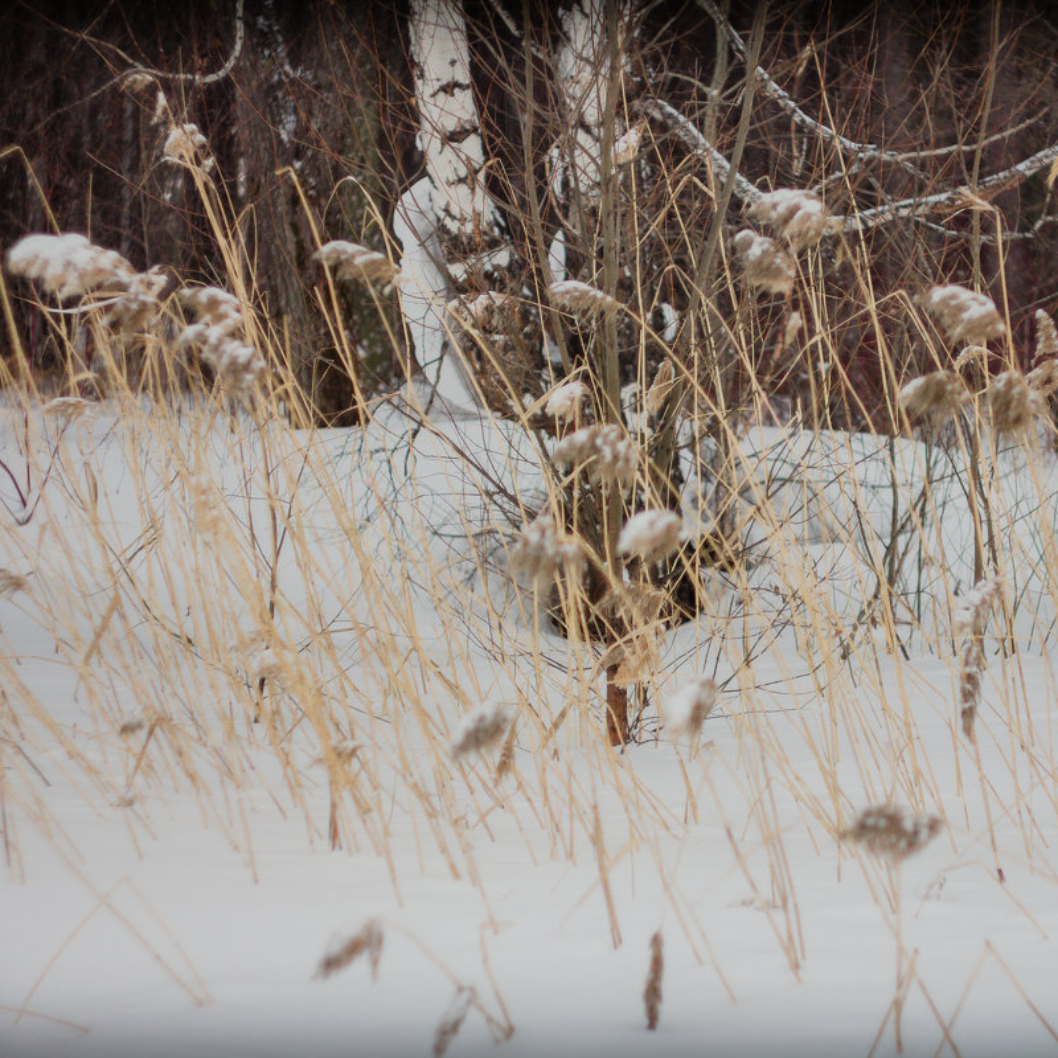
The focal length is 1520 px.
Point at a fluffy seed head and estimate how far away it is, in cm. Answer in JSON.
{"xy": [68, 265], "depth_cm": 205.5}
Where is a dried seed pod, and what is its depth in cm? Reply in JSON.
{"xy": [893, 832], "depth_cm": 168.7}
